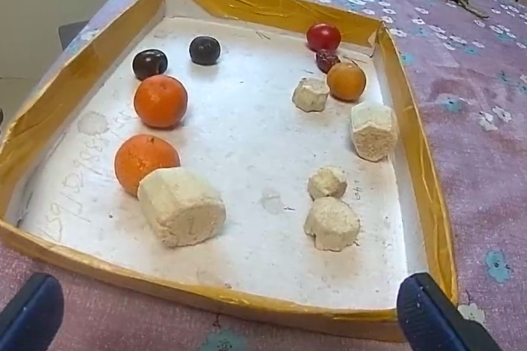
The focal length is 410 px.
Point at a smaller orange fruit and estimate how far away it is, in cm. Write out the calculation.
Pixel: (346, 80)
Edges: (328, 72), (364, 90)
Size in the image = √((364 - 328)² + (90 - 72)²) = 40 px
Physical size ≈ 3.2 cm
Depth = focal length · physical size / size in the image = 410 · 3.2 / 40 = 32.8 cm
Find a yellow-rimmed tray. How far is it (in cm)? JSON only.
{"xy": [49, 193], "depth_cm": 21.4}
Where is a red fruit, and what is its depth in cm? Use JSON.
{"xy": [324, 35], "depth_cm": 36.4}
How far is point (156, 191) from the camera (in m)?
0.19
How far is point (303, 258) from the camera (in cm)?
20.5
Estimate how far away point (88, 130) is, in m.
0.26
